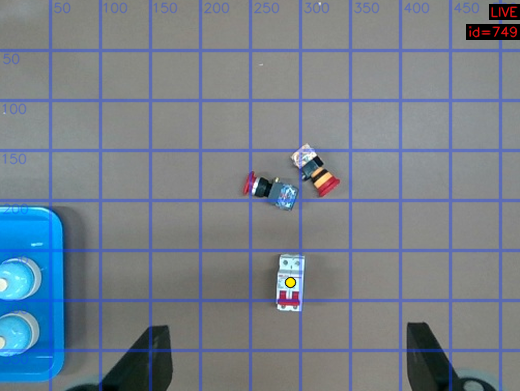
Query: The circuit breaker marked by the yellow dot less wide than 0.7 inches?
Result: no
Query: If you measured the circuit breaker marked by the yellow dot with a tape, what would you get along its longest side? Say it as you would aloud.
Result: three inches
